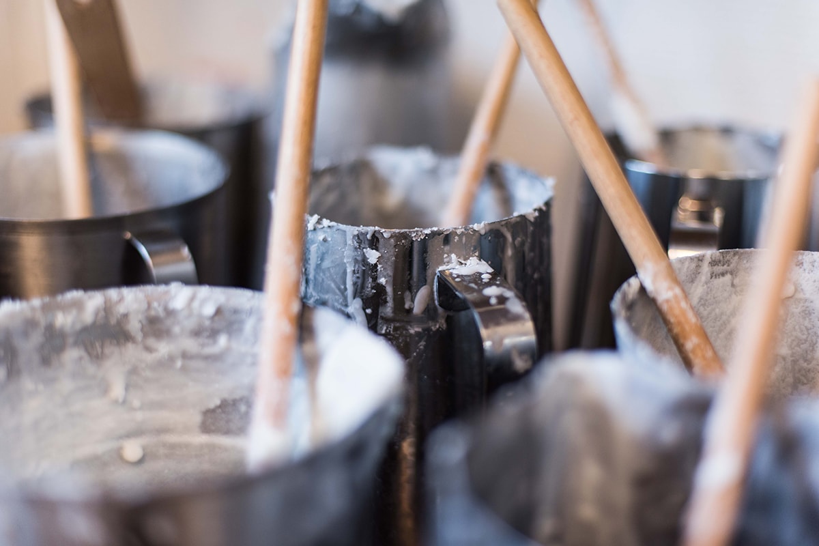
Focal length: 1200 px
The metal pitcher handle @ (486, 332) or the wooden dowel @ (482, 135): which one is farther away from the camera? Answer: wooden dowel
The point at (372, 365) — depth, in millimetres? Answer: 433
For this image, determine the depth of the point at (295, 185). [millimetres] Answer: 459
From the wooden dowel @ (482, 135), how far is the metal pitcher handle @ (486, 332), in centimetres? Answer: 16.0
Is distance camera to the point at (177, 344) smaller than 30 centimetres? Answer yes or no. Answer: No
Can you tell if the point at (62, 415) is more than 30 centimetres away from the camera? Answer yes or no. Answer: Yes
